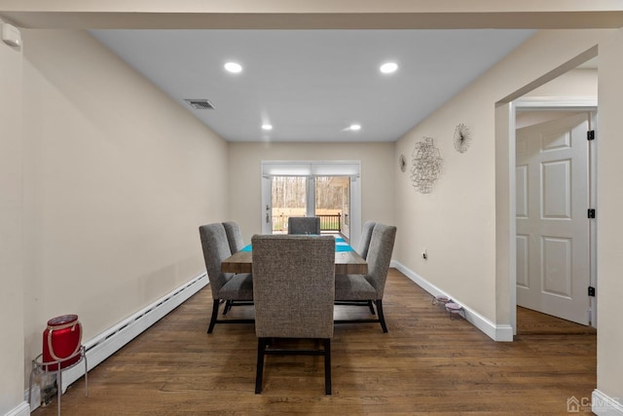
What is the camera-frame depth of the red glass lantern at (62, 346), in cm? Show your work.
Edge pixels: (62, 315), (62, 369)
Physical span across the line of sight ≈ 29.9 cm
Span in the image = 369 − 315 = 54 px
Focal length ≈ 240 px
Distance = focal length × physical span ÷ span in the image = 240 × 29.9 ÷ 54 = 132.9 cm
